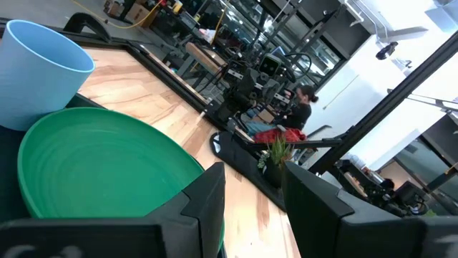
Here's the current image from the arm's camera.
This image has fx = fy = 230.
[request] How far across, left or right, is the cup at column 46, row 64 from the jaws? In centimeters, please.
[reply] Left: 18.8 cm
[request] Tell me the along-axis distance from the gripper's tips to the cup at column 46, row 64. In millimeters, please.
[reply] ~131 mm
